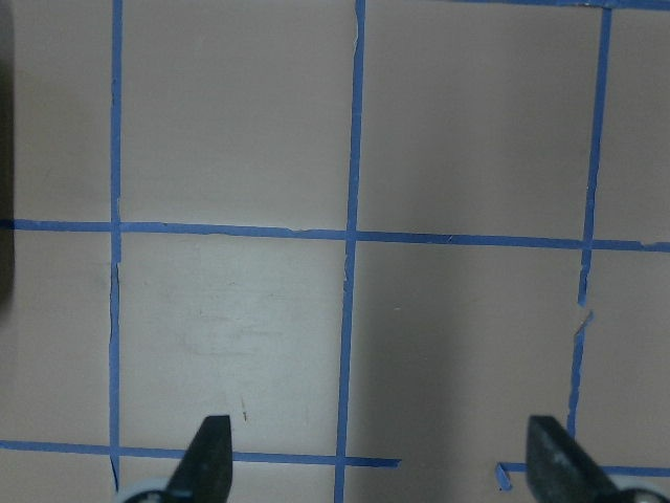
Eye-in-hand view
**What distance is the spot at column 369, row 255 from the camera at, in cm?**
It's 50.6 cm away.

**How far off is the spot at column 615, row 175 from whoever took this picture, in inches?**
Approximately 19.4 in.

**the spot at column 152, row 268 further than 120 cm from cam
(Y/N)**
N

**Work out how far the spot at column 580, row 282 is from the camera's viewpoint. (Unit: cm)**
The camera is 50.6 cm from the spot at column 580, row 282.

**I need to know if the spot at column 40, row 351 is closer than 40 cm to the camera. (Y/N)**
N

